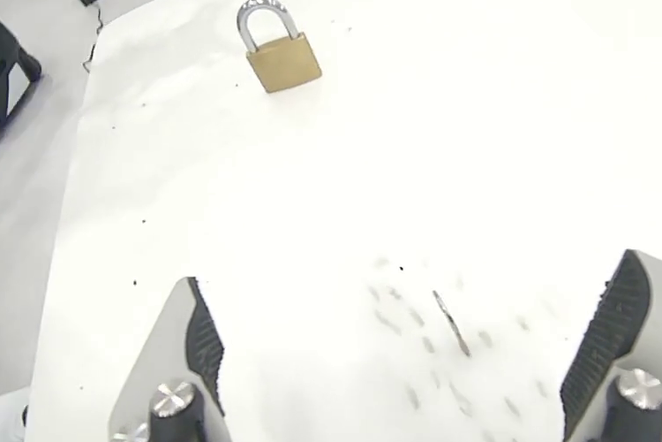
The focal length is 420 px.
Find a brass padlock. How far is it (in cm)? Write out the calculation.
Position in the image: (285, 62)
Edge pixels: (246, 54), (299, 31)
Span in pixels = sqrt((299 - 246)**2 + (54 - 31)**2) = 58 px
Real span ~ 4.0 cm
Distance = focal length * real span / span in pixels = 420 * 4.0 / 58 = 29.0 cm
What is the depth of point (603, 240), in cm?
18.6
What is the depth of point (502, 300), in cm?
18.3
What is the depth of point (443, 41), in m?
0.291
